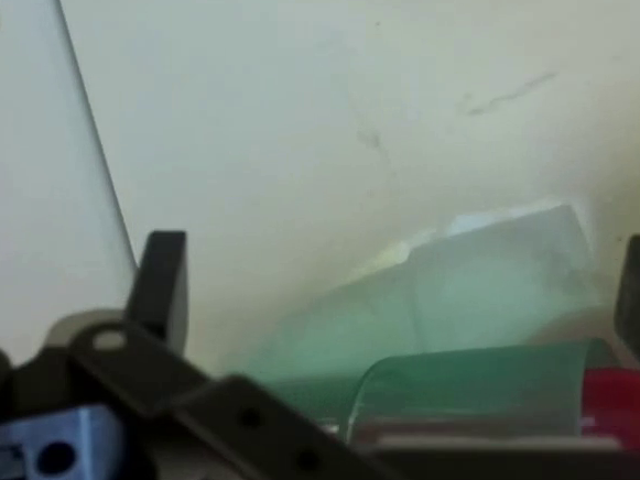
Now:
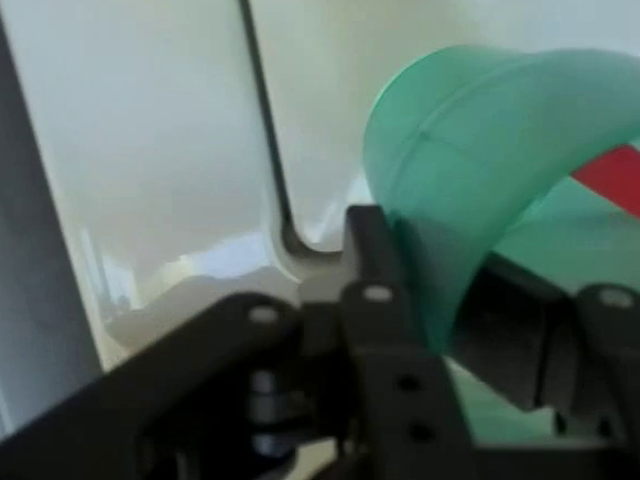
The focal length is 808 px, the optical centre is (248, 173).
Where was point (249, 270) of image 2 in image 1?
hidden
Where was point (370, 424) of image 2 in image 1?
on the gripper
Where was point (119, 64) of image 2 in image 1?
[16, 252]
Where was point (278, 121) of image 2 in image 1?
hidden
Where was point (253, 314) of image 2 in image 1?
on the gripper
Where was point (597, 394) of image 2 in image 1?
on the gripper
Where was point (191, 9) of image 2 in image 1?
[69, 209]
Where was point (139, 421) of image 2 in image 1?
on the gripper
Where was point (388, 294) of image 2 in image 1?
on the gripper
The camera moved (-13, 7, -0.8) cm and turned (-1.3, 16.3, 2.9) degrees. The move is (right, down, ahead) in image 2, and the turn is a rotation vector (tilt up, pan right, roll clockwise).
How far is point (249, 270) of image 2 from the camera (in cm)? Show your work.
Same point in image 1: hidden, so can't triangulate
Depth ≈ 31.4 cm
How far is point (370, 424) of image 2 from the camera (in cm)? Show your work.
Same point in image 1: it moves with the camera, so can't triangulate
Depth ≈ 9.0 cm
